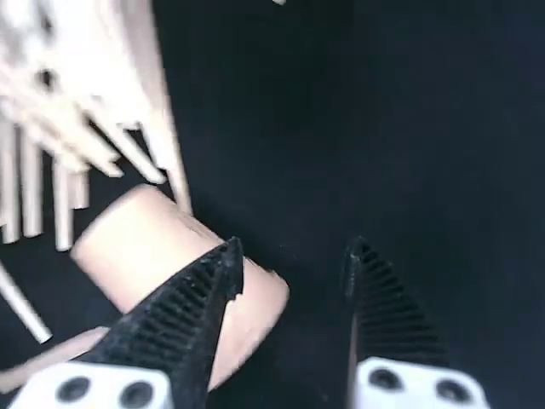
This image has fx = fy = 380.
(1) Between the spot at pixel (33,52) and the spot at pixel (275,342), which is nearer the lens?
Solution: The spot at pixel (33,52).
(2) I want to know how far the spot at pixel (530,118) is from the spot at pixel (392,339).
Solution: 27.6 centimetres.
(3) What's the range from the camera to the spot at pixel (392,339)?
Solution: 8.9 centimetres.
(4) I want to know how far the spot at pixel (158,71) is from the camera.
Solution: 22.6 centimetres.
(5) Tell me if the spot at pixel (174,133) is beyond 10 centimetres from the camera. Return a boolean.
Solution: True
